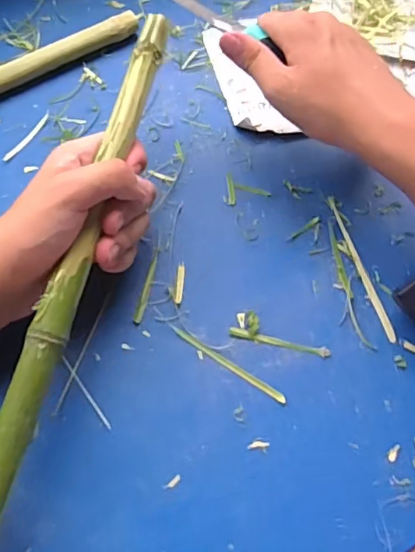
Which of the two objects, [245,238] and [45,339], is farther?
[245,238]

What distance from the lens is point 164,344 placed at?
0.350m

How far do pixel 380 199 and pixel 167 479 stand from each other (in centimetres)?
24.2

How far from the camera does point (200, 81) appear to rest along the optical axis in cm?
44.1

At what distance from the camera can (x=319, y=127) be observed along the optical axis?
0.327 m

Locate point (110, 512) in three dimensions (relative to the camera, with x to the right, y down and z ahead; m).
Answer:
(-0.051, 0.122, 0.315)

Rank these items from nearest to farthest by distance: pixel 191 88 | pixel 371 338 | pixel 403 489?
1. pixel 403 489
2. pixel 371 338
3. pixel 191 88

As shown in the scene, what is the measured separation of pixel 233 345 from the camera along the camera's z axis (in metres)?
0.351

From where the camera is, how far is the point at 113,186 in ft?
0.995

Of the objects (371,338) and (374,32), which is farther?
(374,32)

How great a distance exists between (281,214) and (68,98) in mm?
207

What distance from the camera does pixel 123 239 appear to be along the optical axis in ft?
1.074

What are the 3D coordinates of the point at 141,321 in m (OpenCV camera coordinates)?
(-0.043, 0.026, 0.356)

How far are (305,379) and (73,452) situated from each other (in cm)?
14.2

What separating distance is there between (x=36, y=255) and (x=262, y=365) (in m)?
0.154

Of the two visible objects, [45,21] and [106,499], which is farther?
[45,21]

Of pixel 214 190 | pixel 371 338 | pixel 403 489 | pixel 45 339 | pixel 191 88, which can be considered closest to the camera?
pixel 45 339

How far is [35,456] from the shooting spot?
32.2cm

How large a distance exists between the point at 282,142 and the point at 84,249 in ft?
0.637

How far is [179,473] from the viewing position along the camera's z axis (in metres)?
0.323

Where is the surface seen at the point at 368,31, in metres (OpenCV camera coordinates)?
(0.154, -0.233, 0.460)

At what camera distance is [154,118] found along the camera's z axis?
0.423m

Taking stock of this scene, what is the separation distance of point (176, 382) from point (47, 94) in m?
0.264
